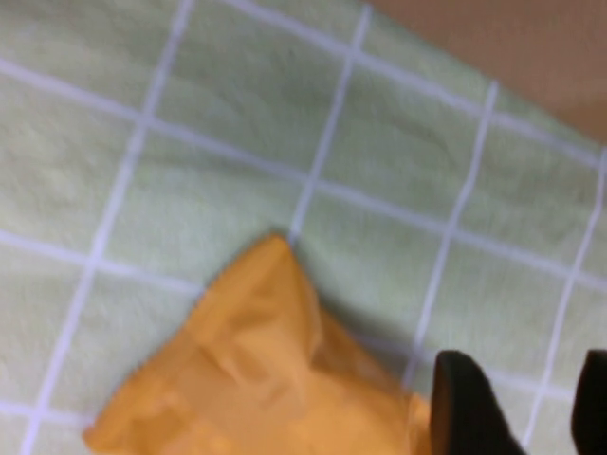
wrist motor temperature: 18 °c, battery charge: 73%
Q: Quick one: the packet at <255, 379> or pixel <582, 267>, which is farther out from the camera?
A: pixel <582, 267>
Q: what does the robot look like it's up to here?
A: it seems to be moving its gripper in to pick up the orange thing.
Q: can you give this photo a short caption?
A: gripper beside a crinkly orange object
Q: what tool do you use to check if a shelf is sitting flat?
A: a spirit level
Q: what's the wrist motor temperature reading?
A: the wrist motor temperature is 18 °c.
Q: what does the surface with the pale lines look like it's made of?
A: some kind of fabric
